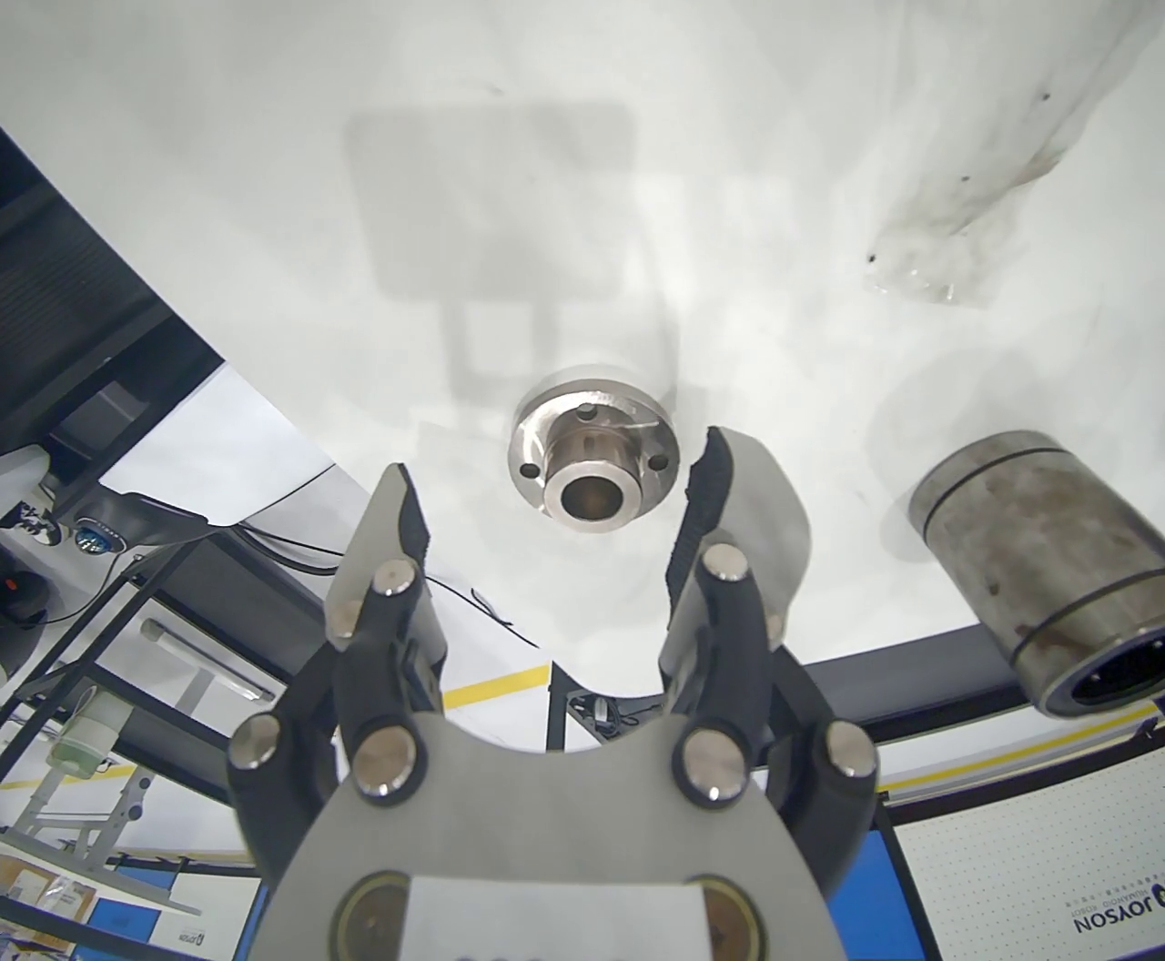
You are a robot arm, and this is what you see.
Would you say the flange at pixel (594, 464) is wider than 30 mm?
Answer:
Yes.
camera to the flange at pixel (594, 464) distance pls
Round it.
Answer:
12 cm.
